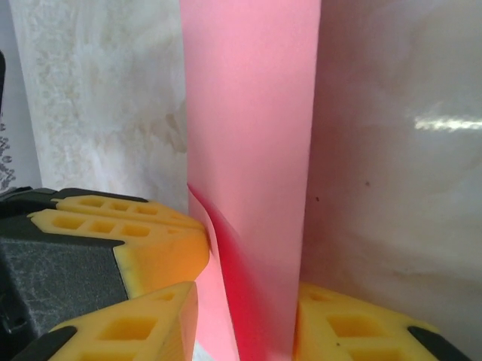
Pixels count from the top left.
Left/right offset of the paper at pixel [248, 135] with respect to the end effector?
0.2 cm right

Is the paper at pixel [248, 135] beyond where the jaws end up after a 5.4 cm advance along their pointing direction?
1) Yes
2) No
2) No

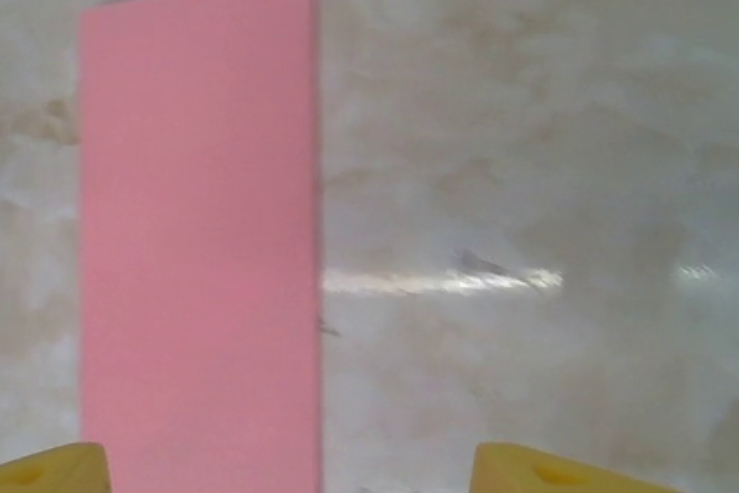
Left/right offset of the sheet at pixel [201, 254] with respect to the end effector?
1) 3.1 cm left
2) 3.1 cm right
1) 3.1 cm left

Is the sheet beyond where the jaws end up after a 7 cm advance along their pointing direction?
1) Yes
2) No
1) Yes

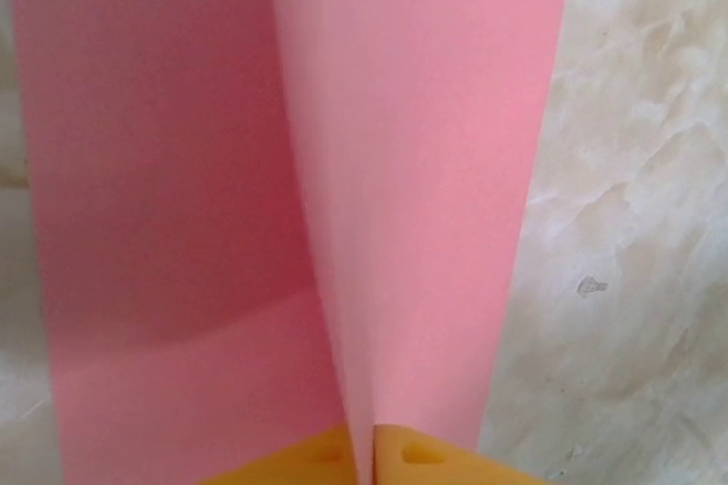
Left/right offset of the sheet at pixel [167, 167] with respect to the end effector?
1) 3.2 cm right
2) 3.2 cm left
2) 3.2 cm left

Is the sheet at pixel [167, 167] beyond where the jaws end up after a 3 cm advance along their pointing direction?
1) Yes
2) No
2) No

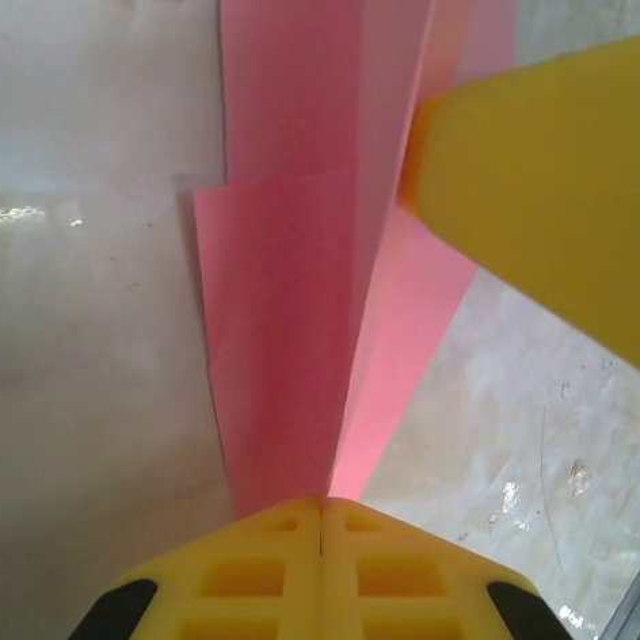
Left/right offset of the paper plane at pixel [286, 298] with respect to the end effector?
0.6 cm left

Is the paper plane at pixel [286, 298] beyond where the jaws end up after a 3 cm advance along their pointing direction?
1) Yes
2) No
2) No

